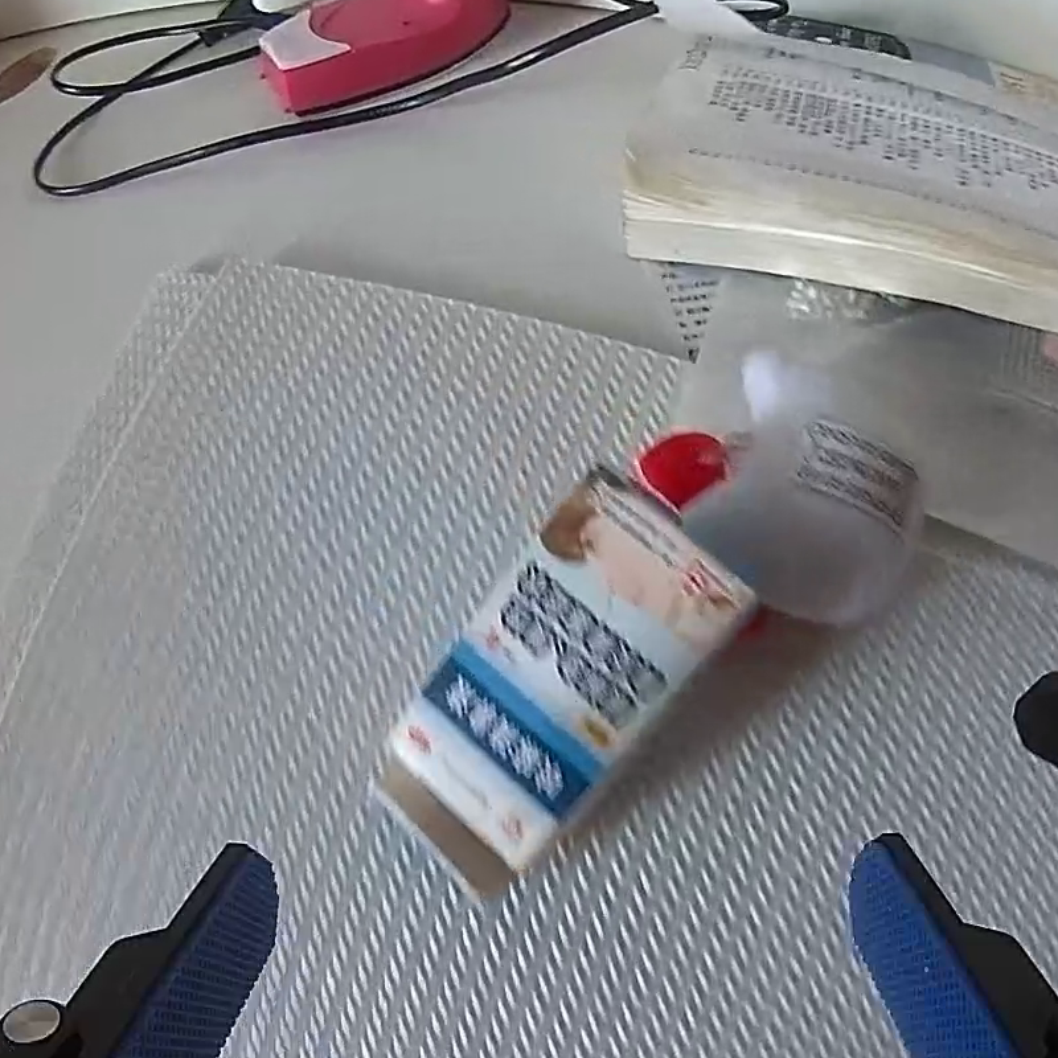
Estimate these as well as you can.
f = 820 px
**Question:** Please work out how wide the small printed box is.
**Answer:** 35 mm.

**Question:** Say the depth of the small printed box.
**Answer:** 134 mm.

